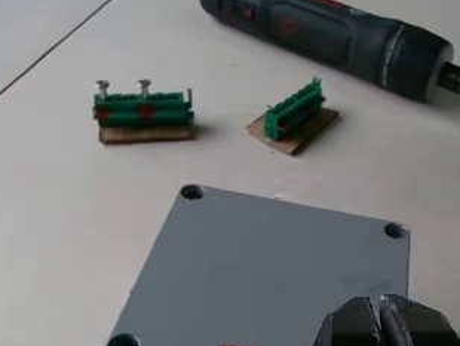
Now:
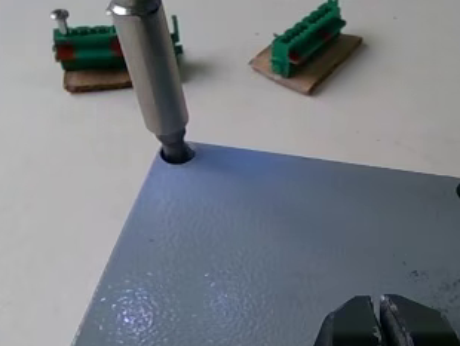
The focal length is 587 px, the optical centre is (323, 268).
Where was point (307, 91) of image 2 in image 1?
[291, 152]
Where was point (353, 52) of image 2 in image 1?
[331, 123]
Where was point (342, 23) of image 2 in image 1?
[322, 99]
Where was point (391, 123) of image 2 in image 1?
[356, 181]
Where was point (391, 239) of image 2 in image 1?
[337, 256]
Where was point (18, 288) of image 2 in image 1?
[60, 289]
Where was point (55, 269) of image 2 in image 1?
[89, 276]
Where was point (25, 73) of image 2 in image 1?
[67, 127]
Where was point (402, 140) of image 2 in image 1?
[364, 194]
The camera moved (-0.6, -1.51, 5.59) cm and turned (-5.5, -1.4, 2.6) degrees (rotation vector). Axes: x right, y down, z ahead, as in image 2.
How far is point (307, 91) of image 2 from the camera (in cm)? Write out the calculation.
Match in image 1: (291, 152)
Lens distortion: small
With the camera's turn undone = (291, 152) rotated by (5.5, 1.4, -2.6) degrees = (298, 94)
Disparity in x = 298 − 307 = -9 px, too small to triangulate
Depth by eye ≈ 24.0 cm
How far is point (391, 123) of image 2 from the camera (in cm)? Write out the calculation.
Match in image 1: (356, 181)
Lens distortion: small
With the camera's turn undone = (356, 181) rotated by (5.5, 1.4, -2.6) degrees = (366, 120)
Disparity in x = 366 − 391 = -25 px
Pixels from centre = 366 − 323 = 43 px
Depth = (focal length × move right − pixels from centre × move ahead) / disparity = (587 × (-0.6) − 43 × 5.59) / (-25) = (-352.2 − 240.37) / (-25) = -592.57 / (-25) = 23.7 cm
